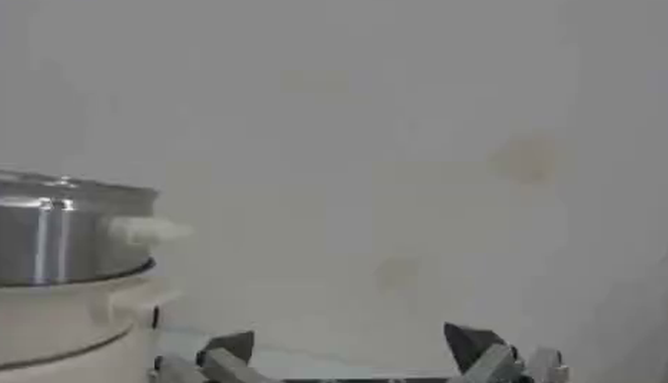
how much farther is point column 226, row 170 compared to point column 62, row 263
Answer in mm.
My estimate is 349 mm.

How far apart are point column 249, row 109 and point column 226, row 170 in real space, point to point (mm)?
Approximately 95 mm.

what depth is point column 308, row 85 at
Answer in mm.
669 mm.

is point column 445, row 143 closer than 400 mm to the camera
No

